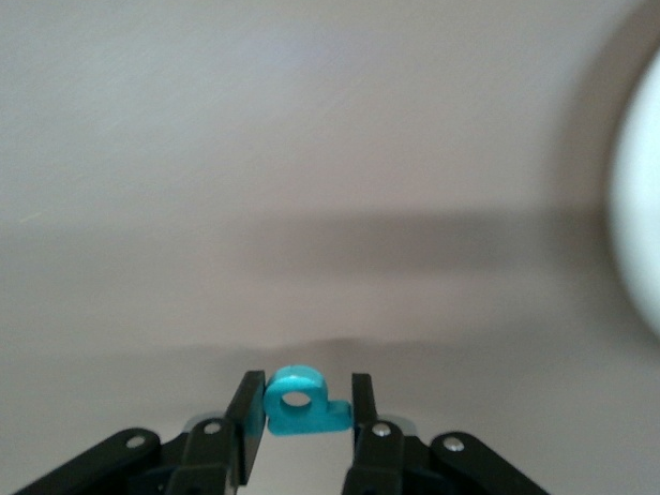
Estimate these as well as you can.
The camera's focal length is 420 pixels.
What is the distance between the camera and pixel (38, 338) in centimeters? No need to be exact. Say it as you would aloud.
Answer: Twenty-one centimetres.
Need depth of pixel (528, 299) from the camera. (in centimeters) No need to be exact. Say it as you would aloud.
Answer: Twenty centimetres.
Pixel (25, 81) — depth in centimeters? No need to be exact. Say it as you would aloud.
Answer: Eighteen centimetres.
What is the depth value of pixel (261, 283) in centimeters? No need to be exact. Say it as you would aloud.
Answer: Twenty centimetres.
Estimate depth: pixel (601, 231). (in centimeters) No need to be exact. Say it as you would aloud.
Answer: Twenty centimetres.
